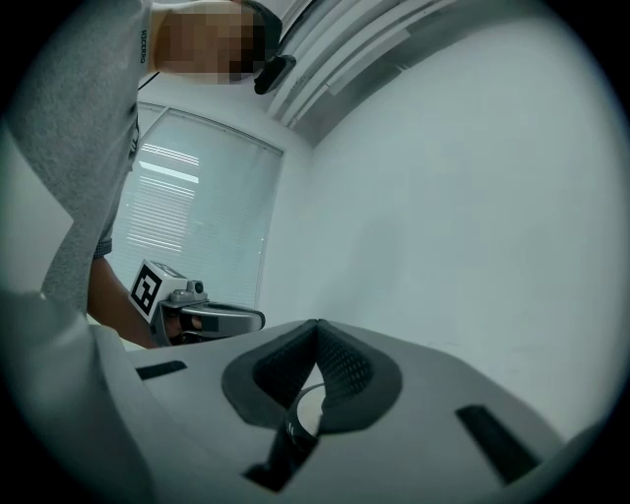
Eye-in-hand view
<question>whether the spot at pixel (291, 112) is farther from the viewer than the spot at pixel (243, 220)
A: No
B: Yes</question>
<answer>B</answer>
<question>whether the spot at pixel (360, 268) is farther from the viewer than the spot at pixel (334, 213)
A: Yes
B: No</question>
<answer>B</answer>
<question>whether the spot at pixel (362, 225) is farther from the viewer than the spot at pixel (334, 215)
A: No
B: Yes</question>
<answer>A</answer>
<question>Between the spot at pixel (334, 215) and the spot at pixel (360, 268), what's the distance?
A: 72 cm
B: 21 cm
C: 134 cm
D: 39 cm</question>
<answer>D</answer>
<question>Could you estimate how far the spot at pixel (371, 194) is from the camera?
A: 16 cm
B: 42 cm
C: 26 cm
D: 69 cm</question>
<answer>D</answer>
<question>If you stretched a string from the spot at pixel (371, 194) straight to the spot at pixel (362, 225), how long would it be?
A: 8 cm
B: 17 cm
C: 4 cm</question>
<answer>B</answer>
